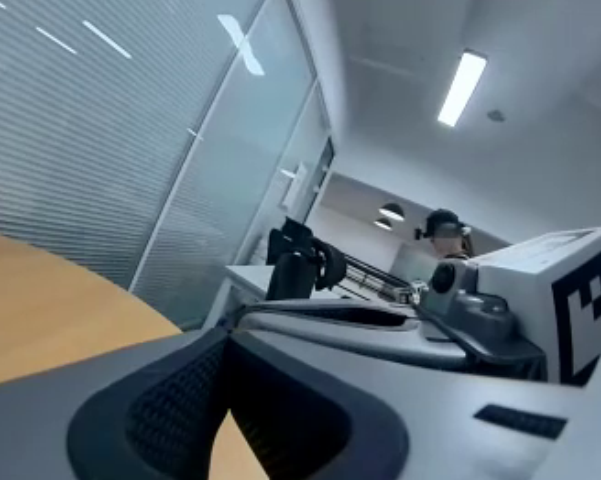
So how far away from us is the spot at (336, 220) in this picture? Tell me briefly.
The depth of the spot at (336, 220) is 5.68 metres.

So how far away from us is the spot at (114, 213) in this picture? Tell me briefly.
The depth of the spot at (114, 213) is 0.92 metres.

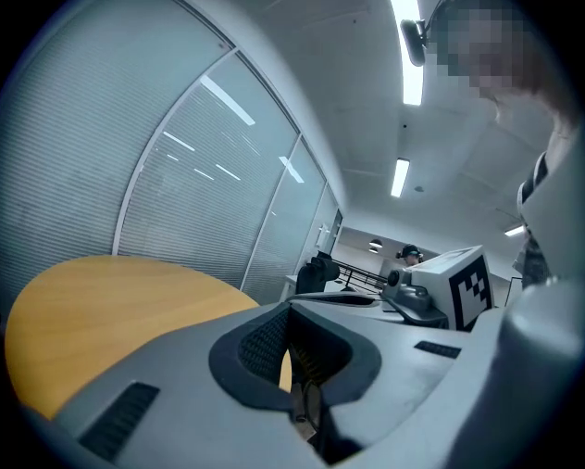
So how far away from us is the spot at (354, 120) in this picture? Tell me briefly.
The depth of the spot at (354, 120) is 1.90 metres.

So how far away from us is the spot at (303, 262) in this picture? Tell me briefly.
The depth of the spot at (303, 262) is 2.45 metres.

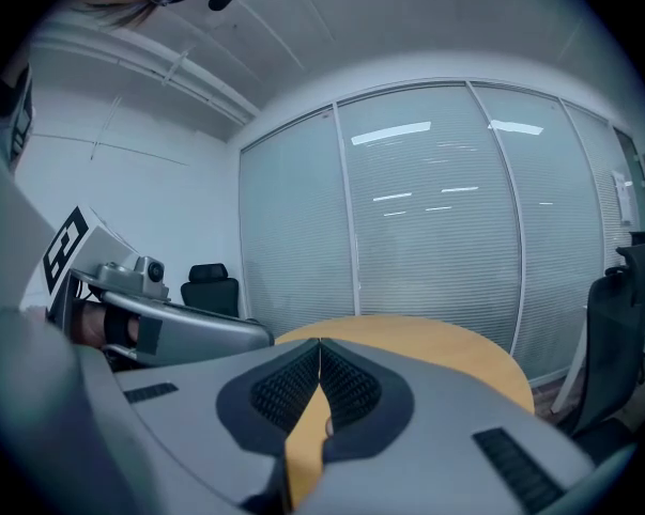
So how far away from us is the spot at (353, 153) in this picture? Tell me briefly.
The depth of the spot at (353, 153) is 0.99 metres.

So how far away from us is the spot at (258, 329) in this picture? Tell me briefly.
The depth of the spot at (258, 329) is 0.10 metres.

